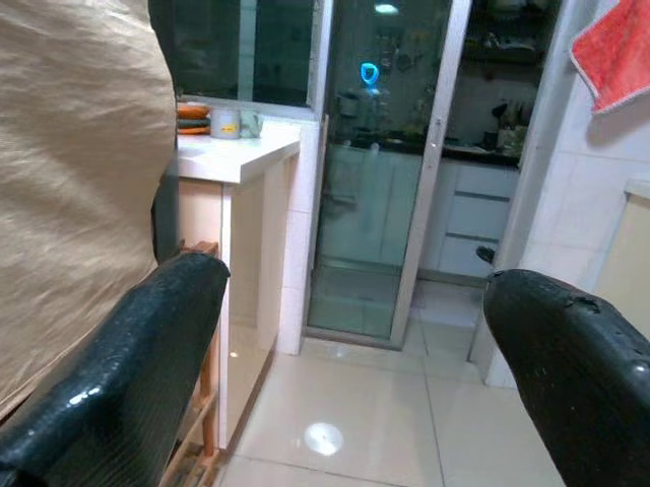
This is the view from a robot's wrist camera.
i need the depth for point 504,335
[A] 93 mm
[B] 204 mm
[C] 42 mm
[A] 93 mm

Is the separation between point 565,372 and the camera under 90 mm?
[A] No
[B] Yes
[B] Yes

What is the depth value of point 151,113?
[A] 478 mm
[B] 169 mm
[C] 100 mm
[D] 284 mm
[A] 478 mm

